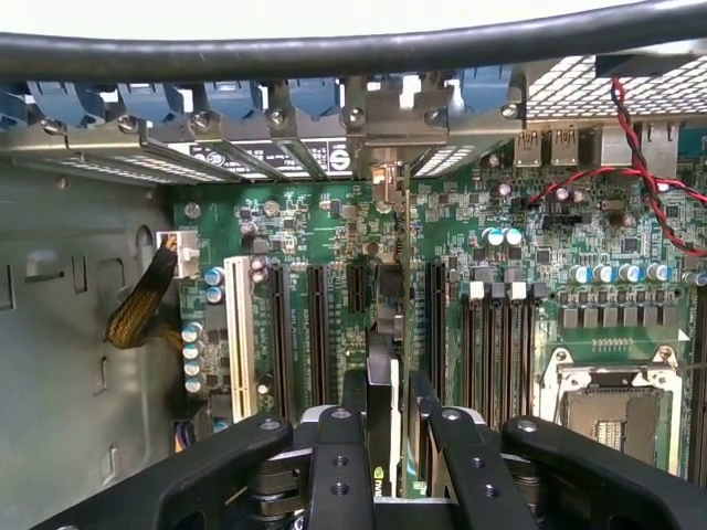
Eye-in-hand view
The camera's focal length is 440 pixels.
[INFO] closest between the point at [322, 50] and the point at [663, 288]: point at [322, 50]
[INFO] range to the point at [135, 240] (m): 0.204
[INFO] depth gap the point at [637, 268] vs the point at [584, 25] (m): 0.146
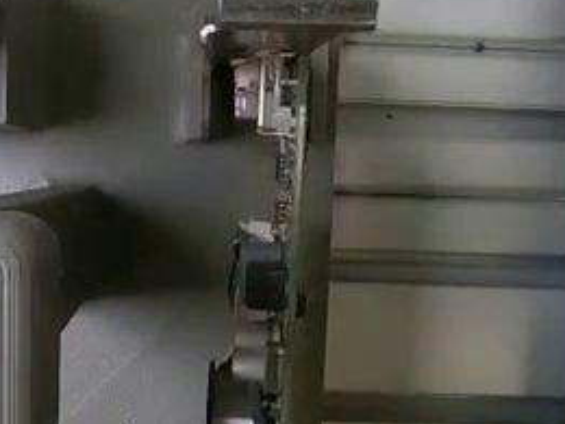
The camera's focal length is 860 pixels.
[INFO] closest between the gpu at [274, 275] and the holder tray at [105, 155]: gpu
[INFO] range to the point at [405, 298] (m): 0.241
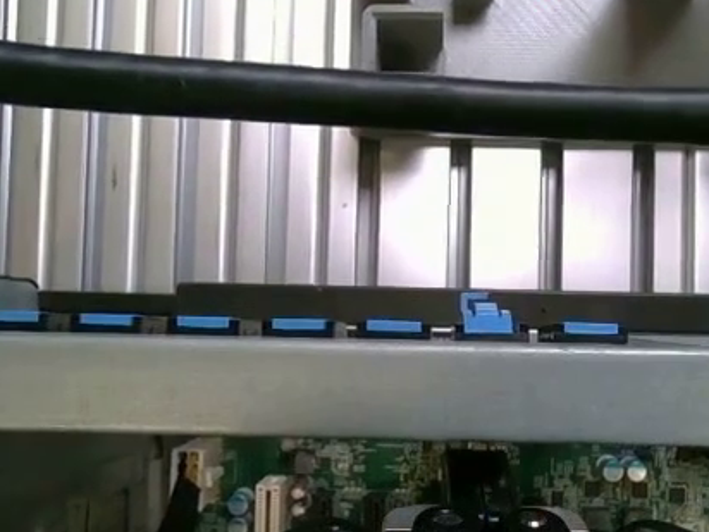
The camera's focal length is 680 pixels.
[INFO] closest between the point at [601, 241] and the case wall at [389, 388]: case wall at [389, 388]
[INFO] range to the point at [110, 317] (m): 0.147
